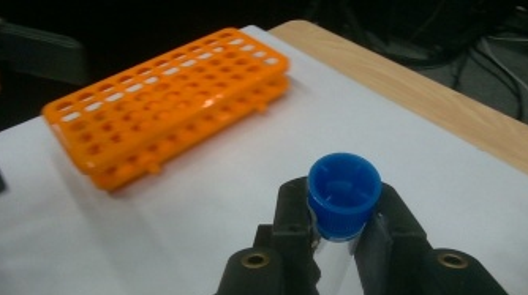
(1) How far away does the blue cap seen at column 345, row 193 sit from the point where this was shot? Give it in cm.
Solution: 8.0 cm
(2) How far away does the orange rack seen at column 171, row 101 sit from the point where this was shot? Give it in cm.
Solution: 34.8 cm
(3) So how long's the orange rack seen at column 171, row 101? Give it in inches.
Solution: 9.4 in
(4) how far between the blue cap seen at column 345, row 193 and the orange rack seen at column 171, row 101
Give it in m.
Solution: 0.316 m
